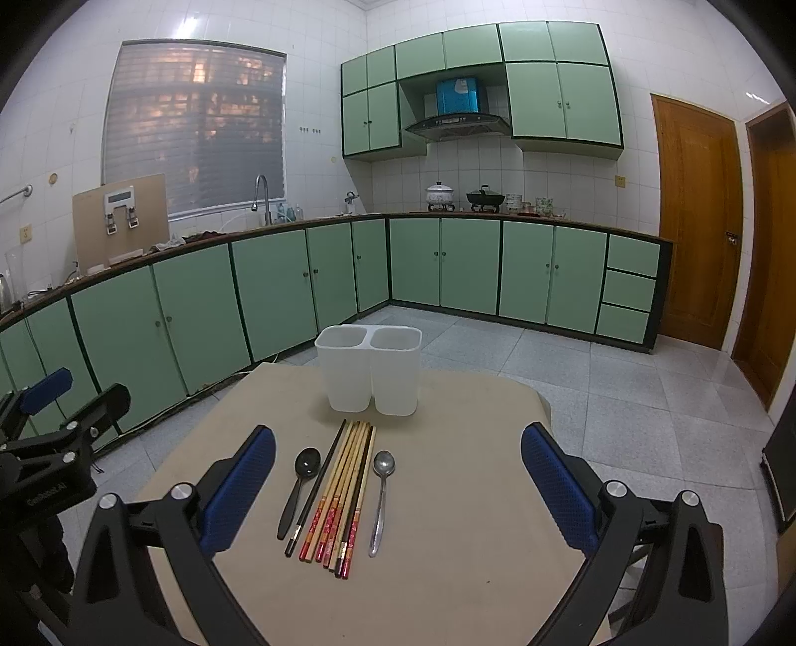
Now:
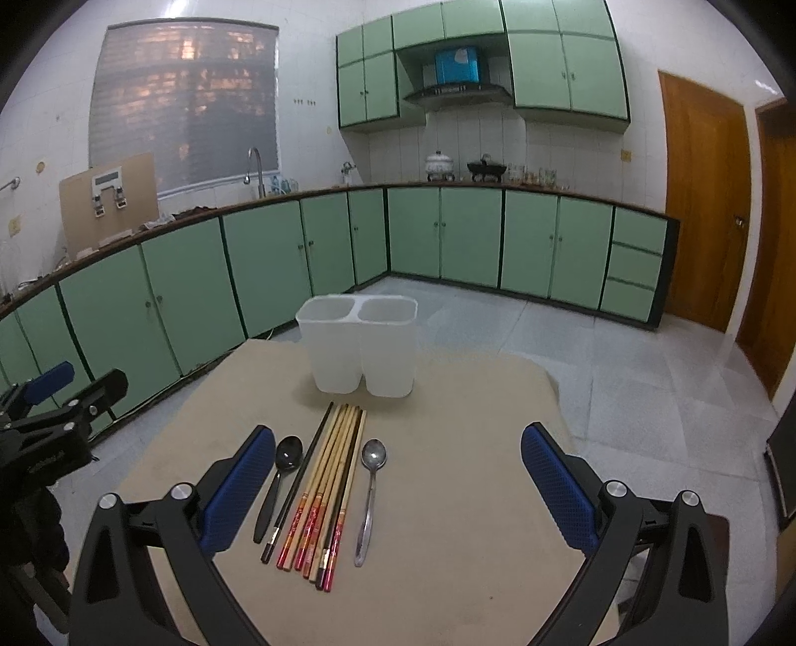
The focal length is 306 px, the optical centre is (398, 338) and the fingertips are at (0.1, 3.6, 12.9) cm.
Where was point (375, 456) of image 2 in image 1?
[385, 465]
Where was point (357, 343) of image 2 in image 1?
[368, 368]
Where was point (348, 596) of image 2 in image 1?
[362, 582]
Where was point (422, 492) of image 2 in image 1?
[427, 495]
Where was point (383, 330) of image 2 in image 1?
[391, 356]
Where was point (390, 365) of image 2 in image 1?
[397, 387]
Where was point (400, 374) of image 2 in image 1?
[406, 395]
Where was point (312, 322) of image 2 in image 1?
[328, 349]
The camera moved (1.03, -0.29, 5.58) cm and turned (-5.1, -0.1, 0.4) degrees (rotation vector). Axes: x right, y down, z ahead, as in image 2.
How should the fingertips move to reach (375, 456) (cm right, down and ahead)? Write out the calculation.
Match in image 1: (385, 465)
Lens distortion: too large to triangulate
Estimated depth ≈ 31.5 cm
Right of the camera ≈ -2.5 cm
Down from the camera ≈ 13.0 cm
From the fingertips = (right, down, depth) − fingertips = (-2.5, 13.0, 31.5) − (0.1, 3.6, 12.9) = (-2.6, 9.4, 18.6) cm
Is that point where the fingertips would close? no
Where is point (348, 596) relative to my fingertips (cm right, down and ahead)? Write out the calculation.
Match in image 1: (362, 582)
Lens distortion: too large to triangulate
Estimated depth ≈ 18.2 cm
Right of the camera ≈ -4.2 cm
Down from the camera ≈ 21.4 cm
From the fingertips = (right, down, depth) − fingertips = (-4.2, 21.4, 18.2) − (0.1, 3.6, 12.9) = (-4.3, 17.8, 5.3) cm
Is that point where the fingertips would close? no
